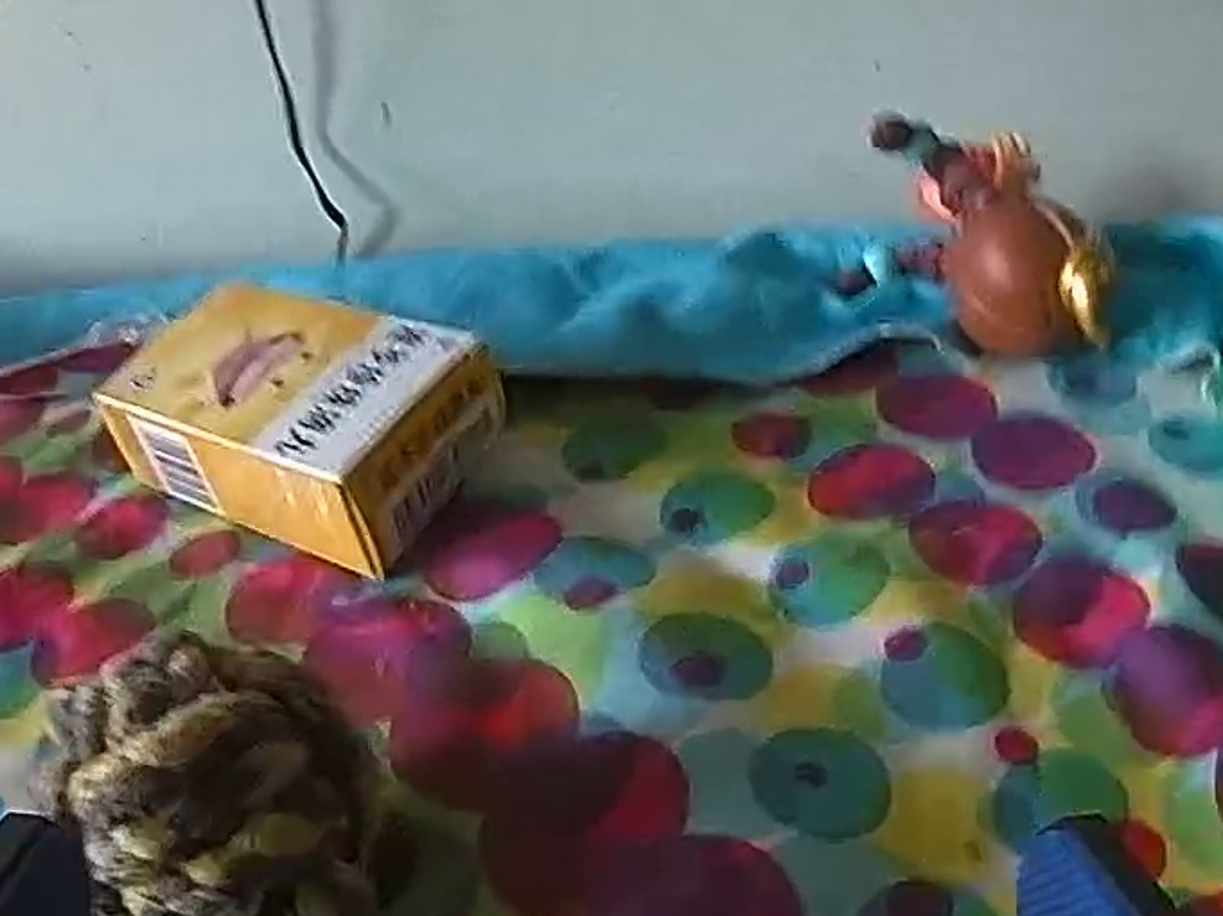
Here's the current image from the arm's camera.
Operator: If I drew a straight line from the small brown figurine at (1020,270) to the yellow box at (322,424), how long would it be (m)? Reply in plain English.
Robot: They're about 0.168 m apart.
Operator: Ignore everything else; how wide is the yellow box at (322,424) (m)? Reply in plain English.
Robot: Somewhere near 0.057 m.
